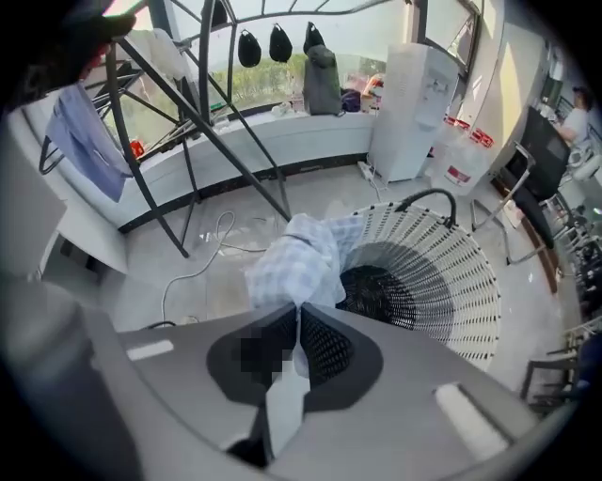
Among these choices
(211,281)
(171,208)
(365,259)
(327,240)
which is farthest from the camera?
(171,208)

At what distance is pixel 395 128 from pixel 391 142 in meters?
0.090

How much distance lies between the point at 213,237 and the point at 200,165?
45.5 cm

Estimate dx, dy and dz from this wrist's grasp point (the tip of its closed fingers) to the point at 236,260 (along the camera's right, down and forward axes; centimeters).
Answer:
(-31.1, 7.3, 55.7)

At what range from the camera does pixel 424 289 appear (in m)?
0.346

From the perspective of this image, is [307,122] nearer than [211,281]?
No

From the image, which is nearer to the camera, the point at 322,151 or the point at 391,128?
the point at 391,128

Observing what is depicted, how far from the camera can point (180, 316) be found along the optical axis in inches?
20.49

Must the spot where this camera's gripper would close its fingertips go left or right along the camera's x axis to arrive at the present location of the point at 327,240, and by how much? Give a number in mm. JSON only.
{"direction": "right", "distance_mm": 43}

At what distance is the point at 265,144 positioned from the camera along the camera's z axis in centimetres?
74.3

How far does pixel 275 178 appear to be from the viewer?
956mm

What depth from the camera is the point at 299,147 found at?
2.673 feet

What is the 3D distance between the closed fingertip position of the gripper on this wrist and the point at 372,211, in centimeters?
22.4

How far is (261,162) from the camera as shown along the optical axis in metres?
0.832

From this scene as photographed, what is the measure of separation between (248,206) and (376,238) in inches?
29.51

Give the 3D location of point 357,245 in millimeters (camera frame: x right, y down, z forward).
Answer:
(141, 26, 337)

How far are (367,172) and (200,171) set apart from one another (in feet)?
3.648

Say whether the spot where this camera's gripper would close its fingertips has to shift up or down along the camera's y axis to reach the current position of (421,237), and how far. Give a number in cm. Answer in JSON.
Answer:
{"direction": "up", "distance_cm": 4.8}

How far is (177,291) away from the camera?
58.2 cm

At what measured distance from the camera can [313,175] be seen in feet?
3.144

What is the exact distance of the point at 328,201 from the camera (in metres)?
0.820

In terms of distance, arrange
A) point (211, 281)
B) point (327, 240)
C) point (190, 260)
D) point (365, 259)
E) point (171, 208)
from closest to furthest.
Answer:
point (327, 240), point (365, 259), point (211, 281), point (190, 260), point (171, 208)

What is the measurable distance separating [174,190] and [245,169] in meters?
0.822

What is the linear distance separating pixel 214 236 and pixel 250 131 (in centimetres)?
60.6

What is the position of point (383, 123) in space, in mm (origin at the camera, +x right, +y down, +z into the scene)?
(514, -699, 677)

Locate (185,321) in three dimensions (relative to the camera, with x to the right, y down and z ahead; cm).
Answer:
(-54.4, 41.0, 50.2)
